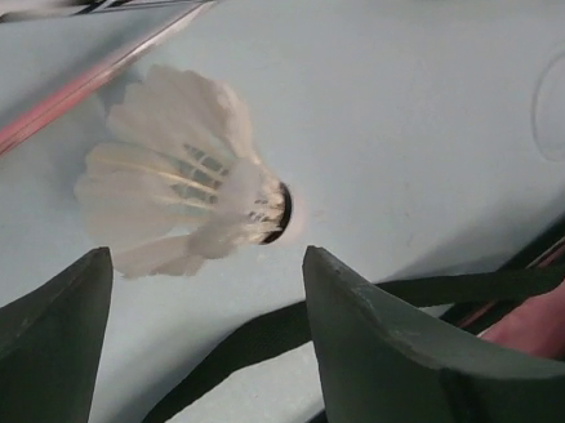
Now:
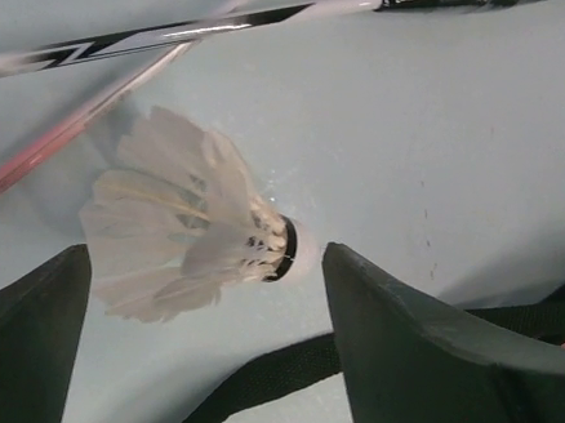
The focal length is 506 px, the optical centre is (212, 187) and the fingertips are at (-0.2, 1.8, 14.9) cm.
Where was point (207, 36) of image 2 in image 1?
out of view
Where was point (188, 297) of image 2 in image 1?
[190, 259]
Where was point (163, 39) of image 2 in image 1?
out of view
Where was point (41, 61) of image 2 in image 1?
[75, 6]
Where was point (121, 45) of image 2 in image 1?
out of view
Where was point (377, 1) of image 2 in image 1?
out of view
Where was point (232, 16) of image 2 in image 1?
out of view
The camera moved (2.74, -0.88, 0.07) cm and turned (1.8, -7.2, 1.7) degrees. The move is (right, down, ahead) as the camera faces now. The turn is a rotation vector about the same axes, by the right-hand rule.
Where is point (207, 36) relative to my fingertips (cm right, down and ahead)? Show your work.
In image 1: out of view, so can't triangulate
Depth by eye: about 17.6 cm
Right of the camera = (x - centre x) * depth / focal length = (207 - 212) * 17.6 / 506 = -0.2 cm
Down from the camera = (y - centre y) * depth / focal length = (36 - 187) * 17.6 / 506 = -5.3 cm
Offset = (right, down, depth) - fingertips = (-0.2, -5.3, 17.6) - (-0.2, 1.8, 14.9) = (0.0, -7.1, 2.7) cm
Between the fingers? no
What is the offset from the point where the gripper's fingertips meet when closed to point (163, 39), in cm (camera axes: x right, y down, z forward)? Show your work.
In image 1: out of view, so can't triangulate
Depth by eye: about 17.0 cm
Right of the camera = (x - centre x) * depth / focal length = (163 - 212) * 17.0 / 506 = -1.6 cm
Down from the camera = (y - centre y) * depth / focal length = (39 - 187) * 17.0 / 506 = -5.0 cm
Offset = (right, down, depth) - fingertips = (-1.6, -5.0, 17.0) - (-0.2, 1.8, 14.9) = (-1.4, -6.8, 2.1) cm
Between the fingers? no
